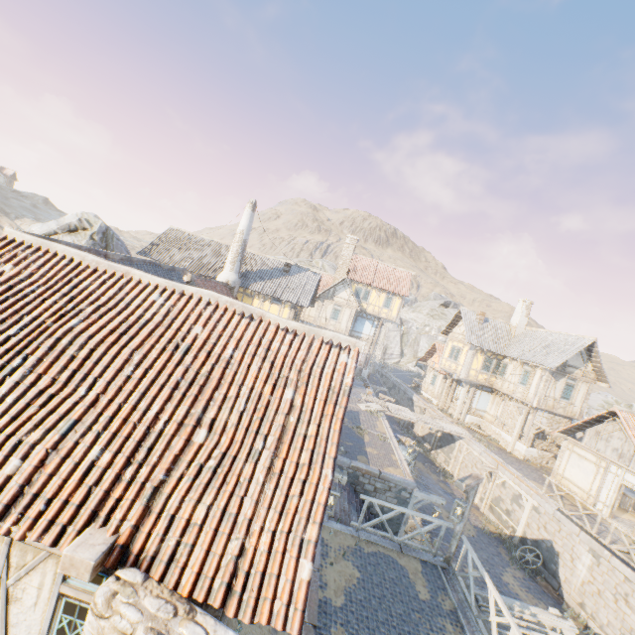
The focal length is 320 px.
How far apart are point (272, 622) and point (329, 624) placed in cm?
465

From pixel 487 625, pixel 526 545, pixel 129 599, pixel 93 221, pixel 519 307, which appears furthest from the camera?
pixel 519 307

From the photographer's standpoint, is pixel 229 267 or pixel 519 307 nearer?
pixel 229 267

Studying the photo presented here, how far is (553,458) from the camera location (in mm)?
23719

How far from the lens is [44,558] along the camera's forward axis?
12.2 feet

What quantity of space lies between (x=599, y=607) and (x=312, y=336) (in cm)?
1862

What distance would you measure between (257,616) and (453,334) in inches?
1180

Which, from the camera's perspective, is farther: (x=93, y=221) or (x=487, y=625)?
(x=93, y=221)

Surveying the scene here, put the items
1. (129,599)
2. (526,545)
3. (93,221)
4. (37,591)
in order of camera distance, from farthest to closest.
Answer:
(93,221) → (526,545) → (37,591) → (129,599)

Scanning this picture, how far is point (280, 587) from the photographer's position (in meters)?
3.79

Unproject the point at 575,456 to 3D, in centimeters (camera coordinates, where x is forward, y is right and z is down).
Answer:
(1980, 1612, 869)

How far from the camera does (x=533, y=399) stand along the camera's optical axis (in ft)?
76.9

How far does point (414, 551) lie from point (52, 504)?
1008 cm

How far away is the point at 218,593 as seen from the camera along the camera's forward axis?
363cm

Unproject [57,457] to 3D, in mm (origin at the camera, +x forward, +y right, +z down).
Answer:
(4230, -3470, 1871)

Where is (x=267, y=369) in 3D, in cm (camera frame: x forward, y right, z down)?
(564, -89, 92)

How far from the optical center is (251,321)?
634cm

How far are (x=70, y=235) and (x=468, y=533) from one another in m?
29.4

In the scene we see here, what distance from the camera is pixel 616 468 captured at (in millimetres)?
17531

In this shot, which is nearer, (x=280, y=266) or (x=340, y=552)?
(x=340, y=552)

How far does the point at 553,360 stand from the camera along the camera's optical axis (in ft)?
75.1

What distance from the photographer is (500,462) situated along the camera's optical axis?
2073 cm

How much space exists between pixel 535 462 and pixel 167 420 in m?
27.9
